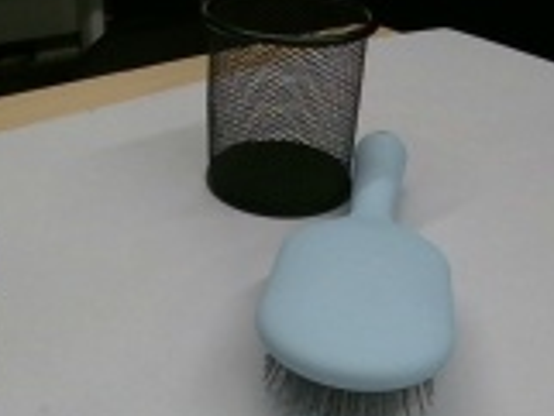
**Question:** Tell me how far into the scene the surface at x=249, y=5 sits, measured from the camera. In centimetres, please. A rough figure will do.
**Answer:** 41 centimetres

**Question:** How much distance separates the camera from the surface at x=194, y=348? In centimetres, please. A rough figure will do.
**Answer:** 31 centimetres

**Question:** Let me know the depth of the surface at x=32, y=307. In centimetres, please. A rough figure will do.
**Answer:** 32 centimetres

